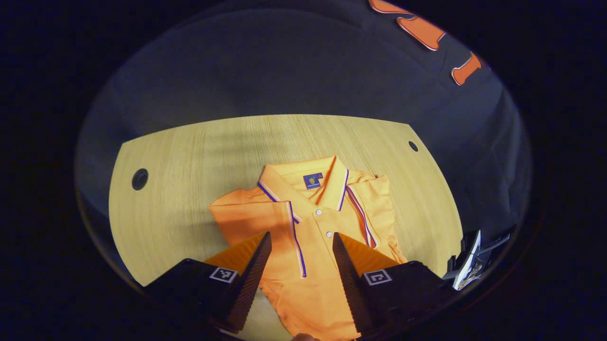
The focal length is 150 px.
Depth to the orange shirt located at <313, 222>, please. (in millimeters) 240 millimeters
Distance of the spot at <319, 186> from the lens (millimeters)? 276 millimeters
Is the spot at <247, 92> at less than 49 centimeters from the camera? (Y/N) Y
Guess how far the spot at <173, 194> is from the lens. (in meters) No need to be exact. 0.20 meters
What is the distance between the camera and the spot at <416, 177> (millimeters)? 355 millimeters
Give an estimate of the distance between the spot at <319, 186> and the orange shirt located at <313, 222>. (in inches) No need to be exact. 3 inches
